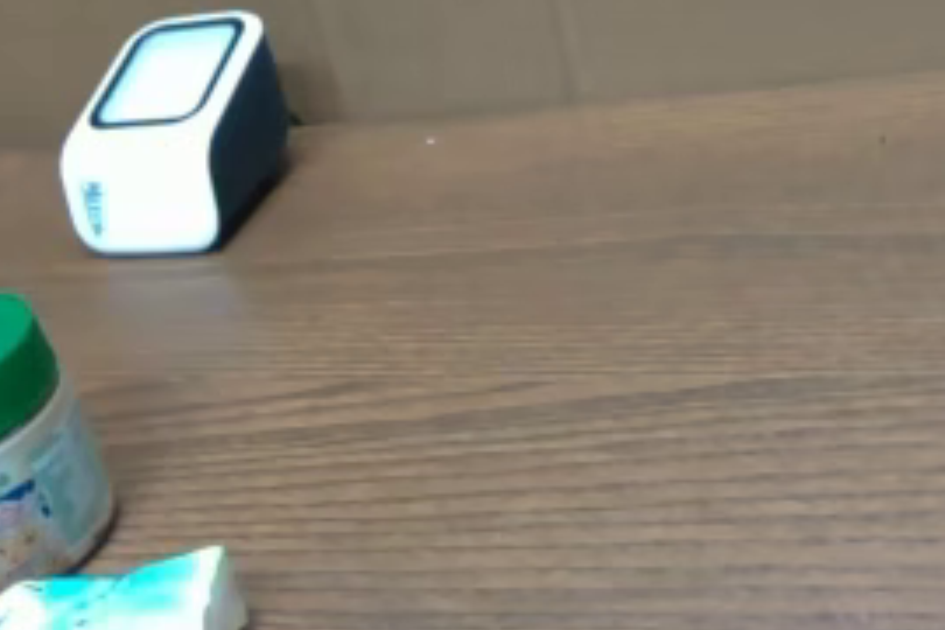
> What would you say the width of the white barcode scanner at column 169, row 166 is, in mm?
The real width of the white barcode scanner at column 169, row 166 is roughly 117 millimeters.
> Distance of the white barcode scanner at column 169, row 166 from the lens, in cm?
Looking through the camera, the white barcode scanner at column 169, row 166 is about 56.1 centimeters away.
